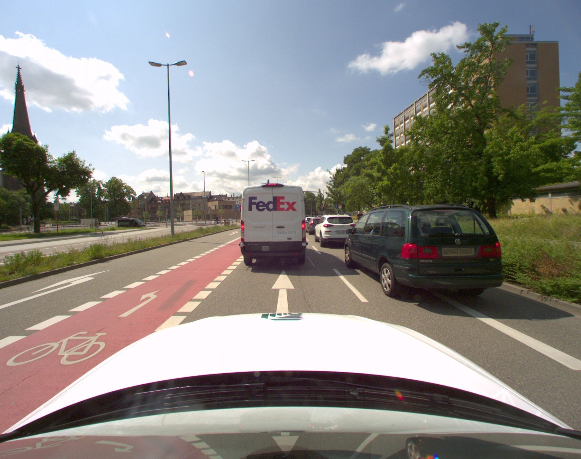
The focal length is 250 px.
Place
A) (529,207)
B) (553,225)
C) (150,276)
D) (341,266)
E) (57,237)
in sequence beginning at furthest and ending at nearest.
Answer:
1. (529,207)
2. (57,237)
3. (553,225)
4. (341,266)
5. (150,276)

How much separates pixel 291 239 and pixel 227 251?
508cm

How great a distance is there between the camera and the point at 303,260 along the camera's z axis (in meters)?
8.17

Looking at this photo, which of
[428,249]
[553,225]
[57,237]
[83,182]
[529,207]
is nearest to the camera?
[428,249]

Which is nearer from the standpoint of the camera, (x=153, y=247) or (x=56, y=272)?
(x=56, y=272)

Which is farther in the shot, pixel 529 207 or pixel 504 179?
pixel 529 207

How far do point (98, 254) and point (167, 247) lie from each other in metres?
4.21

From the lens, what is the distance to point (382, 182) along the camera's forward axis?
43.5 ft

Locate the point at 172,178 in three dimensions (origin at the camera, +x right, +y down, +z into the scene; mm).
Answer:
(-8311, -3514, 17096)

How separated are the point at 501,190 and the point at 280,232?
2016 cm

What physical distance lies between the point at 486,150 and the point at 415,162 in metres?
8.47

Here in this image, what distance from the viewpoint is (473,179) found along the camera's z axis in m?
19.7

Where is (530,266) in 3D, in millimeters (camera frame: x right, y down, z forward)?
(4560, 682, 5120)

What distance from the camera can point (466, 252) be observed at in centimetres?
439

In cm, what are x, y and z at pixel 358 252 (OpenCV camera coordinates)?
(172, 59, 663)

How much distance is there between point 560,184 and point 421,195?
16265mm

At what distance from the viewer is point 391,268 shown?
4706mm

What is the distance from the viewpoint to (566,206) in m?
23.7

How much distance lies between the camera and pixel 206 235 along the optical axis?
2092 centimetres

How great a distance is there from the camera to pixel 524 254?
509 cm

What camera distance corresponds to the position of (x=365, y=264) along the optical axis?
20.9 ft

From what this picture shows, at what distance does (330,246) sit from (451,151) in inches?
650

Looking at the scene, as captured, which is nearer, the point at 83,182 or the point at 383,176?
the point at 383,176
